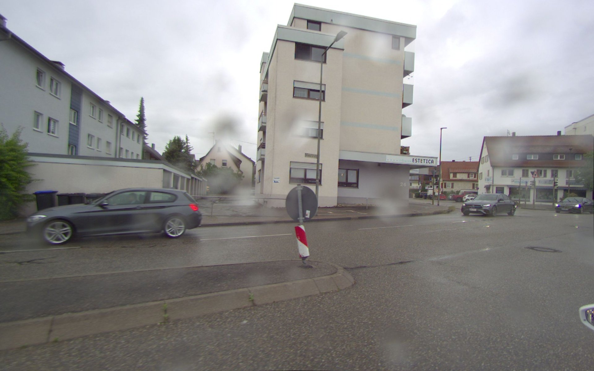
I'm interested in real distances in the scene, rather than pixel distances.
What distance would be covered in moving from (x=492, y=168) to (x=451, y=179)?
917 inches

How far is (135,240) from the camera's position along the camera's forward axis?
8349 mm

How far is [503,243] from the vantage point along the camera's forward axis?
337 inches

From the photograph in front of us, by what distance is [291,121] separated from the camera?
73.5 feet

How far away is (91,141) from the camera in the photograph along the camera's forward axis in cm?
2721

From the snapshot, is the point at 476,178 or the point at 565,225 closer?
the point at 565,225

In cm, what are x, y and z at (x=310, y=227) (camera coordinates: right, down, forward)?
(19, 64, 503)

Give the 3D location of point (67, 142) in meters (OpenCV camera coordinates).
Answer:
(-18.16, -3.41, 23.91)

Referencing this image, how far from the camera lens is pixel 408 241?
8.64 metres

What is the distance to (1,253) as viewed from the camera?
1194 cm

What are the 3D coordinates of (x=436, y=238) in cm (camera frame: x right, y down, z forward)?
(412, 146, 918)

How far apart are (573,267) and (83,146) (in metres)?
30.9

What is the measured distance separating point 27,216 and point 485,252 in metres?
17.0

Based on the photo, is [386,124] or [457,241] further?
[386,124]

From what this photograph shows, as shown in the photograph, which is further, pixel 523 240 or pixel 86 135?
pixel 86 135

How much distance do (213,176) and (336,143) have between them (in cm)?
3852

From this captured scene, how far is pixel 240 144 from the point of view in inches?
2803

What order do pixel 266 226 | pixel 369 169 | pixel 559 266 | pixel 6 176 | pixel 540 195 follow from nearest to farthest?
pixel 266 226 < pixel 559 266 < pixel 6 176 < pixel 369 169 < pixel 540 195

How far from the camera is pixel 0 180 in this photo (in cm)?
1191

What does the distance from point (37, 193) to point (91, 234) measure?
23.4 ft

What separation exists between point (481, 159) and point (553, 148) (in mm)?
11380

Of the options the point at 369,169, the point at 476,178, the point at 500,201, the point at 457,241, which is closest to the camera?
the point at 457,241

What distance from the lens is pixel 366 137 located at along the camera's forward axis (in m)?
25.6
